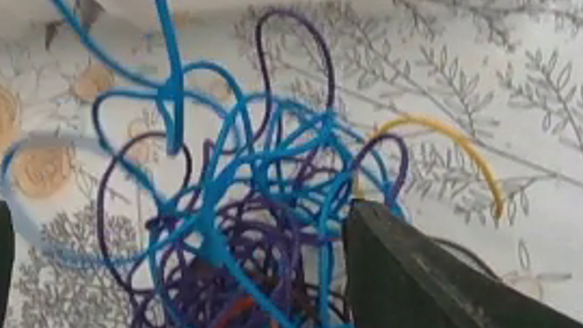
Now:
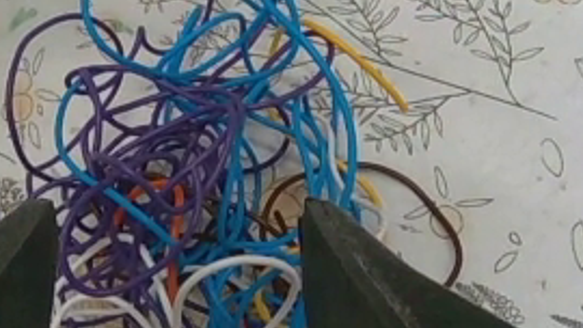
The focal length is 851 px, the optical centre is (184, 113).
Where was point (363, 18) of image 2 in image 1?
[460, 100]
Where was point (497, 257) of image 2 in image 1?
out of view
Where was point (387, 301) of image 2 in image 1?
on the gripper
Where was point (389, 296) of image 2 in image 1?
on the gripper
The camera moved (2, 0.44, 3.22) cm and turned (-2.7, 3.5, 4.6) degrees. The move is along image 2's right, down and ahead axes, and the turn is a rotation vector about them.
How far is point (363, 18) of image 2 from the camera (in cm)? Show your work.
In image 1: (460, 100)
Lens distortion: small
Without the rotation = (460, 100) rotated by (2.7, -3.5, -4.6) degrees = (401, 41)
Shift in x = 401 - 363 = 38 px
Pixels from centre = 401 - 184 = 217 px
Depth = (focal length × move right - pixels from centre × move ahead) / shift = (851 × 2 - 217 × 3.22) / 38 = (1702 - 698.74) / 38 = 1003.26 / 38 = 26.4 cm
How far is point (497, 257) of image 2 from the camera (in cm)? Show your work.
In image 1: out of view, so can't triangulate
Depth by eye ≈ 23.0 cm
